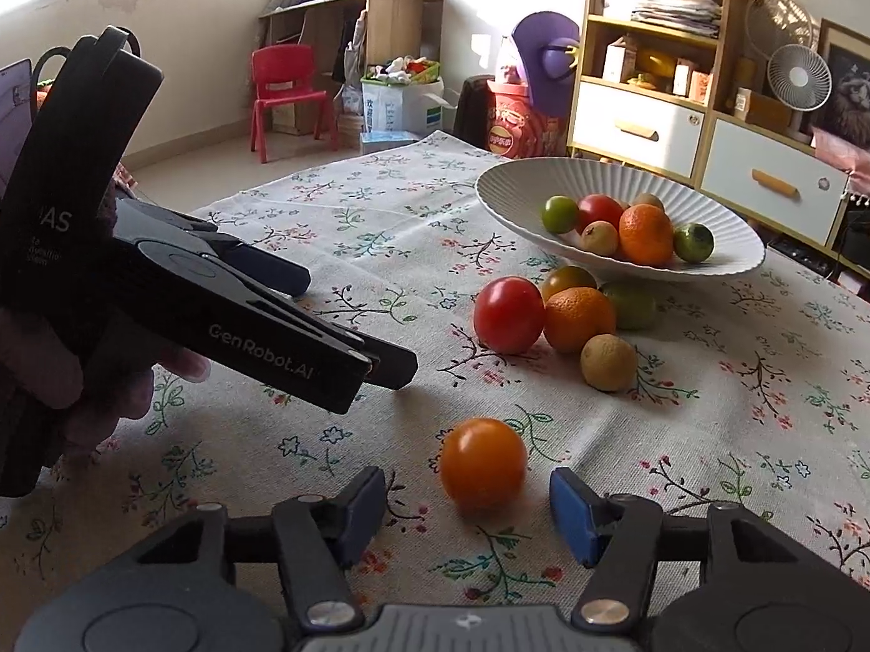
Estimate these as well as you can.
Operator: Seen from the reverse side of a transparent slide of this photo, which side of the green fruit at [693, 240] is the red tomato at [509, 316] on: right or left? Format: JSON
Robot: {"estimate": "right"}
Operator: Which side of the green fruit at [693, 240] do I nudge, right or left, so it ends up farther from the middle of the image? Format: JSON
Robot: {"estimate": "left"}
